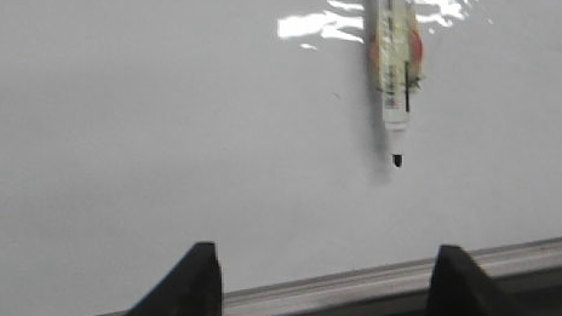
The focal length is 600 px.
Input: How far are you from the marker? Measure from the fingertips.
Output: About 8.1 inches
Input: The whiteboard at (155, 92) sideways from the fingers: how far?
Output: Left 3.5 inches
Input: How far away from the viewer does the whiteboard sit?
Output: About 12.5 inches
